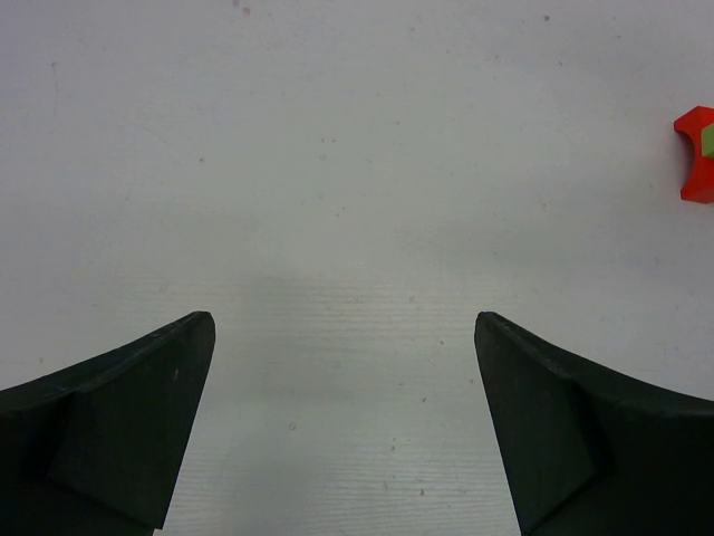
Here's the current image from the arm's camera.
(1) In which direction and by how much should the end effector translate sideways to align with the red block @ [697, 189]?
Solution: Probably 0.284 m to the right.
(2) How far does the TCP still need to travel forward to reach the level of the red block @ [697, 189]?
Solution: Approx. 0.203 m.
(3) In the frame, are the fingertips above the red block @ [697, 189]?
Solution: No.
